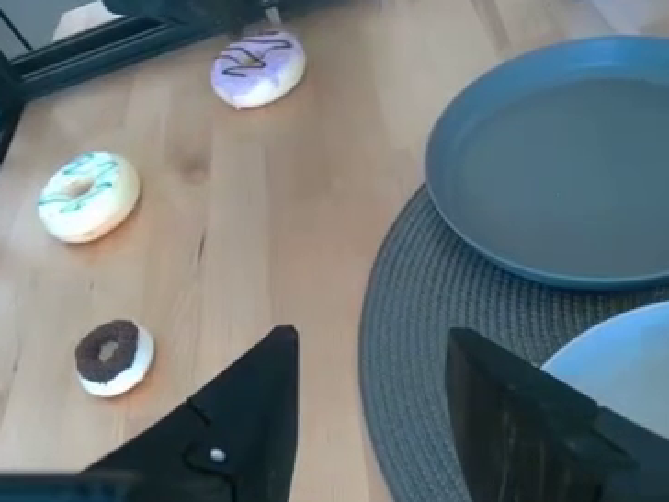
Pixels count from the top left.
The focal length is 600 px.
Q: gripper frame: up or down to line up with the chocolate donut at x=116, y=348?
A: down
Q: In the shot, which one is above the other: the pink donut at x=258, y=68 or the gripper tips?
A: the pink donut at x=258, y=68
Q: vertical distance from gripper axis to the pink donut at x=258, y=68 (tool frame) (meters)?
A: 0.040 up
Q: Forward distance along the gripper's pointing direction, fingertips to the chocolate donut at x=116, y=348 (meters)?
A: 0.237
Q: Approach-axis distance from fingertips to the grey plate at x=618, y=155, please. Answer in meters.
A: 0.262
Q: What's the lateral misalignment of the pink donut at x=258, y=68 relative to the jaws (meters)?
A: 0.061 to the left
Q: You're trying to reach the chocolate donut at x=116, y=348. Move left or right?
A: left
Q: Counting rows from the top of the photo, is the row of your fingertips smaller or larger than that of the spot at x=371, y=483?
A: smaller
